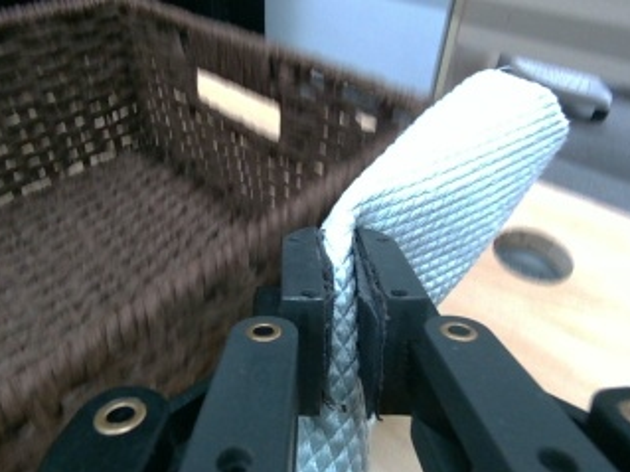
Distance between the basket near (58, 228) and the surface at (518, 305) please

About 29.4cm apart.

Which lies at a shorter distance from the camera: the basket near (58, 228) or the cloth near (463, 168)?

The cloth.

Work out how far the surface at (200, 26) is from the camera's viewpoint.

It's about 26.9cm away.

Please verify whether the lens is less than 20cm from the surface at (157, 210).

no

How far away does the surface at (245, 338) sit from the point where this was shot?

Around 6.9cm.

the surface at (182, 241) or the surface at (155, 149) nearer to camera

The surface at (182, 241) is nearer.

Need depth of the surface at (157, 22) from the camera.

Roughly 28.9cm.

